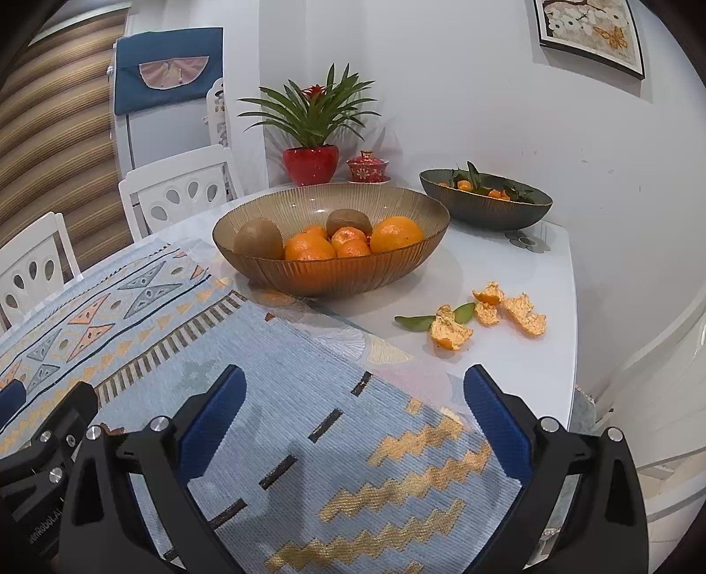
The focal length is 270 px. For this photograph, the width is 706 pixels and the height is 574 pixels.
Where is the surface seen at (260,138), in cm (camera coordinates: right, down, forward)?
(-27.8, -45.5, 68.8)

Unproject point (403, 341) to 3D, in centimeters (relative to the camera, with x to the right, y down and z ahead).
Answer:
(4.3, 4.3, 22.6)

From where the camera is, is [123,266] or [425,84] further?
[425,84]

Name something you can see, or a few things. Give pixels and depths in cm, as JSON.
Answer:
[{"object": "fruit bowl", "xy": [331, 270], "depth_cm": 20.1}]

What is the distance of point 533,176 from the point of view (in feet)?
1.569

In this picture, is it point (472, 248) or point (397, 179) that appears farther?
point (397, 179)

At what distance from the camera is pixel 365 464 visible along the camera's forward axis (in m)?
0.124

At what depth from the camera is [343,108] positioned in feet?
1.909

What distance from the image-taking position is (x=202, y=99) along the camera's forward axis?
2.790 feet

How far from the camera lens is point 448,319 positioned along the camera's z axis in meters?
0.229

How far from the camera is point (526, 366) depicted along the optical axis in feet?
0.625

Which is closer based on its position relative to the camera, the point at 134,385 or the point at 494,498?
the point at 494,498

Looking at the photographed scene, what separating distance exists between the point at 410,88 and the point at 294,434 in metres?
0.744

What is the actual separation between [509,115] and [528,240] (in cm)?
30.7

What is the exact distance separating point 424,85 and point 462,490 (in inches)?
29.42

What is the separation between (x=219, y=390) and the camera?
0.085m

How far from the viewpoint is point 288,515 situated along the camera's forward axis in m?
0.099

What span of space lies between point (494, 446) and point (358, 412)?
9.3 centimetres
